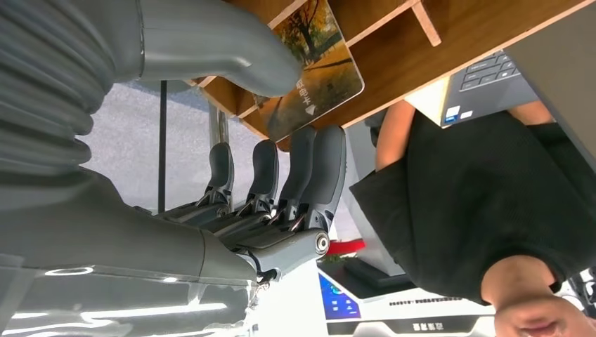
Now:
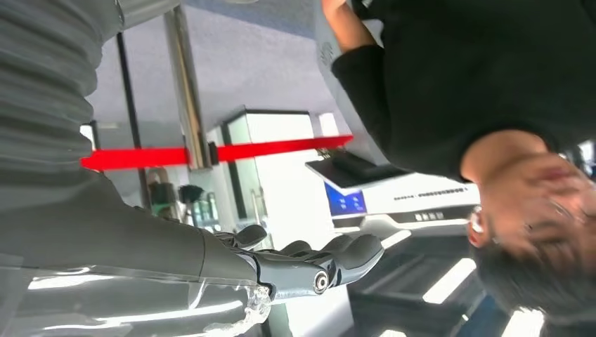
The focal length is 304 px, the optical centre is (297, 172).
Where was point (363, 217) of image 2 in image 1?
[356, 323]
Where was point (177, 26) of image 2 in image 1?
[221, 140]
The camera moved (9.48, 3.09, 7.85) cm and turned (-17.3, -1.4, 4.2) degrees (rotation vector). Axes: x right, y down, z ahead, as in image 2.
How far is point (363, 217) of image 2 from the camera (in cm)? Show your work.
In image 1: (356, 323)
Lens distortion: small
Without the rotation = (356, 323) rotated by (17.3, 1.4, -4.2) degrees = (365, 217)
Disparity in x = 365 - 363 = 2 px, too small to triangulate
Depth by eye ≈ 837.6 cm
